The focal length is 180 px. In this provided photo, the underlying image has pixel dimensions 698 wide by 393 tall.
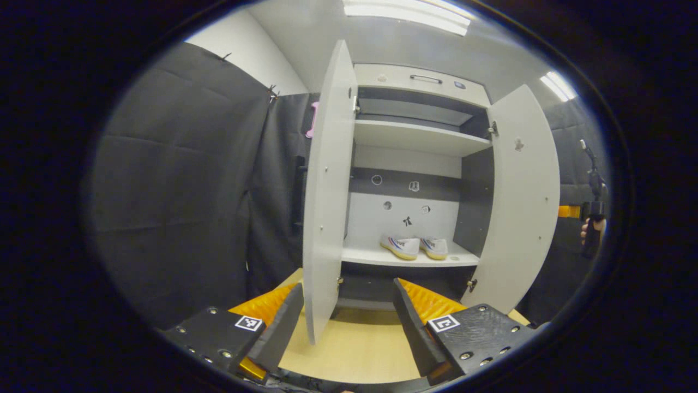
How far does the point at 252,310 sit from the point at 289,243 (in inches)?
40.71

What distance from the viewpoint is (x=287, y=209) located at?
1017 millimetres

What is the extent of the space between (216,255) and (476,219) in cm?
131.3

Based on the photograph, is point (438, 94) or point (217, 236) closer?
point (438, 94)

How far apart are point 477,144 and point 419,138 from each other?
23.4cm

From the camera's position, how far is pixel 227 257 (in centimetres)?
81.2

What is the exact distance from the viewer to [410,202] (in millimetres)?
759

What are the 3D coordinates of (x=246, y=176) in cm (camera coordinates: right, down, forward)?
(-66.5, -16.0, 97.9)

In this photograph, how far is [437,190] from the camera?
0.737m

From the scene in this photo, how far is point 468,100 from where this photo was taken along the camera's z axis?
433 millimetres

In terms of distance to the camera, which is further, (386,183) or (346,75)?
(386,183)

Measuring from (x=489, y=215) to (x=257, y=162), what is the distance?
125.9 centimetres

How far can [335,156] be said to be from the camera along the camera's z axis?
13.13 inches

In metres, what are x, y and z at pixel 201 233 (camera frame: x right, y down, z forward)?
(-0.779, 0.213, 0.655)

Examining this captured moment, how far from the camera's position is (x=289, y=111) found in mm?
1020

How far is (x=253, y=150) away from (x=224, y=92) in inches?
20.56

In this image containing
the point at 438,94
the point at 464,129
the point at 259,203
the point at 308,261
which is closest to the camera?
the point at 308,261

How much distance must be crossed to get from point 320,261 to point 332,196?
5.78 inches

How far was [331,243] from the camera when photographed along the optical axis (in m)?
0.377

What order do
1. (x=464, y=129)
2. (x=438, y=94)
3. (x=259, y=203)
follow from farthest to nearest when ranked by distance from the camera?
(x=259, y=203) > (x=464, y=129) > (x=438, y=94)

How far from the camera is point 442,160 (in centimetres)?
73.0

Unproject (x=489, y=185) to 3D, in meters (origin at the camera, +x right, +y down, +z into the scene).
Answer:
(0.511, -0.054, 0.482)

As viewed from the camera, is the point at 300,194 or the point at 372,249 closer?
the point at 372,249
